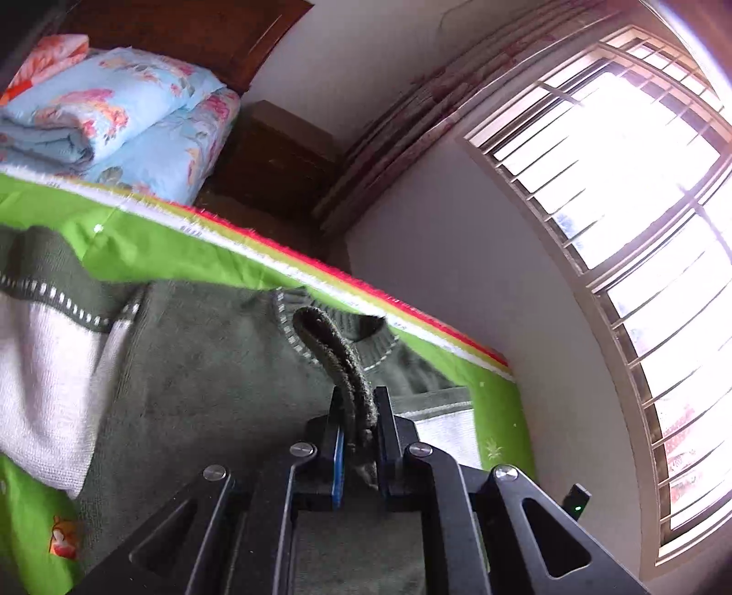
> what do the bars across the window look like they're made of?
they look like they're made of metal.
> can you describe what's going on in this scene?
a gripper is pinching up a bit of a dark green and light grey sweater that's laid out on a bright green cloth. behind it there's a bed with folded floral bedding and a dark brown nightstand. a big barred window on the right lets in a lot of bright light.
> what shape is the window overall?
rectangular
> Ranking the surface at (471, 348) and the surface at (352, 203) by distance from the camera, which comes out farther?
surface at (352, 203)
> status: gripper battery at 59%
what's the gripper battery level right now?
it's at 59%
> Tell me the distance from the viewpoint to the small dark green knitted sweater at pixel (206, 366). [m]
0.169
